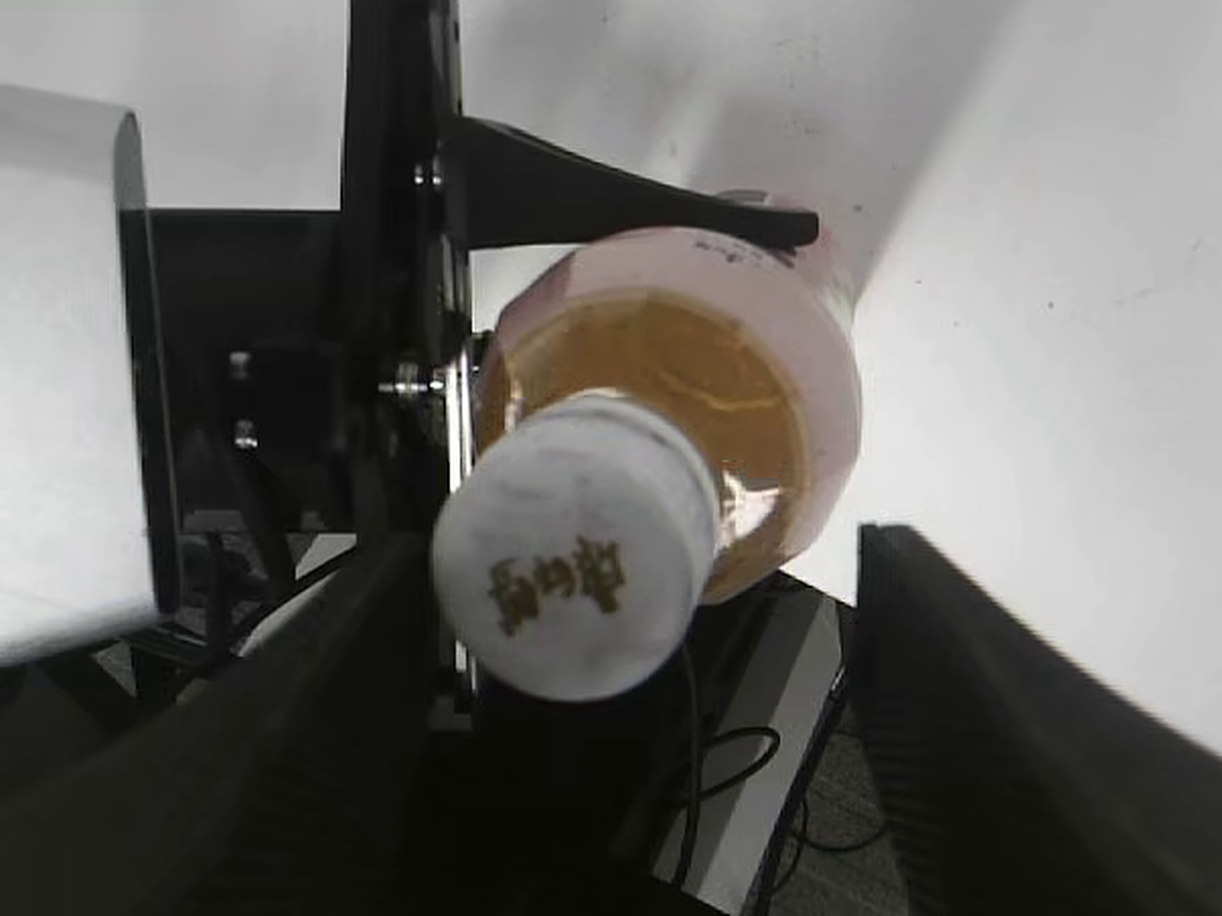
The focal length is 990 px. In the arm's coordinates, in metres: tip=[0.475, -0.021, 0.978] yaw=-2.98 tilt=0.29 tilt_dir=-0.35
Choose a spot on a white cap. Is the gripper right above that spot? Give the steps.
White cap: pixel (578, 572)
Spot straight below the gripper: (643, 601)
Error right in the image ≈ -0.003 m
Error up in the image ≈ 0.012 m
Image right, in the arm's axes = (cos(yaw), sin(yaw)) = (cos(-2.98), sin(-2.98)) = (-0.987, -0.161)
Image up, in the arm's axes = (-sin(yaw), cos(yaw)) = (0.161, -0.987)
Move = error right × image right + error up × image up = -0.003 × (-0.987, -0.161) + 0.012 × (0.161, -0.987) = (0.005, -0.011) m
New position = tip + move = (0.475, -0.021) + (0.005, -0.011) = (0.480, -0.032) m
Length of the move = √(0.005² + (-0.011)²) = 0.012 m
Lined up (within 0.02 m)? 0.012 < 0.02, so yes
